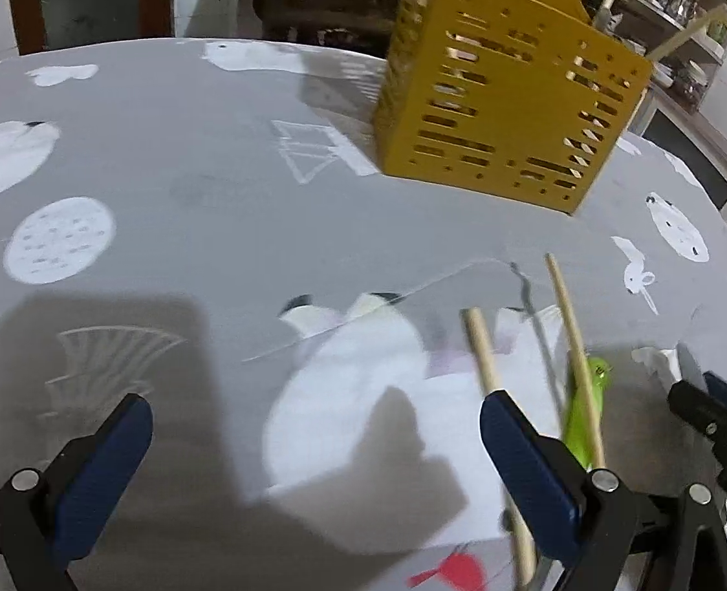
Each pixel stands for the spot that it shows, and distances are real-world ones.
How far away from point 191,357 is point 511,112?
0.678ft

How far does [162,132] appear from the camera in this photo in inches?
8.34

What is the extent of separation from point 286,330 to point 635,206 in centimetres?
33.2

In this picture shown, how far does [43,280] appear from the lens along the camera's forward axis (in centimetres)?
13.7

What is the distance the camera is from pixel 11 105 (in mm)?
201

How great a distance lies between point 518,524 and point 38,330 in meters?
0.207

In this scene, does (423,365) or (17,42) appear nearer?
(423,365)

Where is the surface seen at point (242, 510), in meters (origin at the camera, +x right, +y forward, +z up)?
(-0.037, 0.112, -0.070)

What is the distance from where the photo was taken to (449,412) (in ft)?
0.496

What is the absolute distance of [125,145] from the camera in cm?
19.9

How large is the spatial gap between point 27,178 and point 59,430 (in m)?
0.161

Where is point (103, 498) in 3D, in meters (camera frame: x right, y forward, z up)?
(-0.056, 0.067, -0.046)

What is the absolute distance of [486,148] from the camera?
221mm

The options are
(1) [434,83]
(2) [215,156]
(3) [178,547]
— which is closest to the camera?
(3) [178,547]

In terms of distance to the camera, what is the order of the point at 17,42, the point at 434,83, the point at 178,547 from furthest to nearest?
the point at 17,42
the point at 434,83
the point at 178,547

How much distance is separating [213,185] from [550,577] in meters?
0.242

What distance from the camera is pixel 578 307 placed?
20.5 cm

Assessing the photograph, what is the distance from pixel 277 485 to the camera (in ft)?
0.394

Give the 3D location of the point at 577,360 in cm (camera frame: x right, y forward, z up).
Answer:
(10.2, 16.7, -3.1)

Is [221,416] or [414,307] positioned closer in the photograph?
[221,416]

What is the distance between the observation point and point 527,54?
6.74 inches

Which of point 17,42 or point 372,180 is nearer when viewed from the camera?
point 372,180

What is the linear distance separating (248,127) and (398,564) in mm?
244
